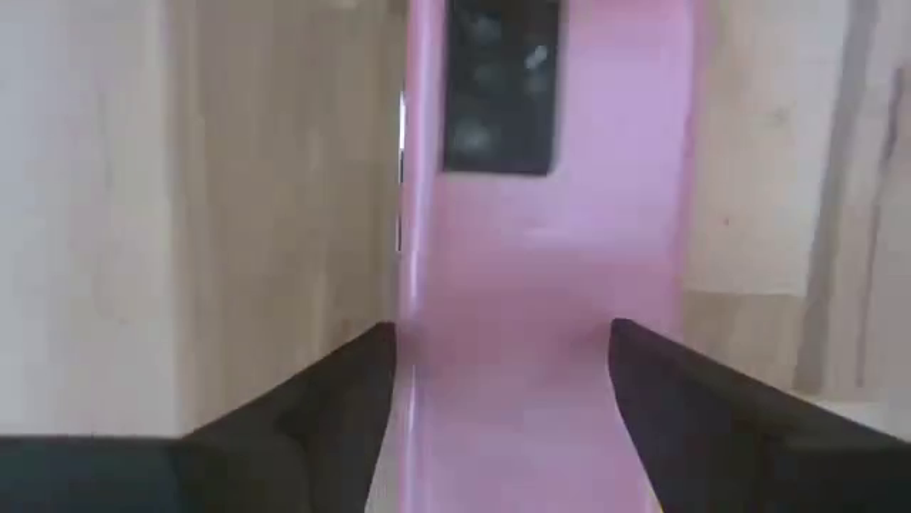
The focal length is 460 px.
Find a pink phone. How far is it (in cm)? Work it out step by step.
Location: (548, 90)
Endpoints: (403, 251), (682, 260)
Apparent size = sqrt((682 - 403)^2 + (260 - 251)^2) = 279 px
Actual size ≈ 6.4 cm
Distance = focal length * actual size / apparent size = 460 * 6.4 / 279 = 10.6 cm
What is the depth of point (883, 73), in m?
0.12
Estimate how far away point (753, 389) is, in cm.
7.1
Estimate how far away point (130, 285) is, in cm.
11.0
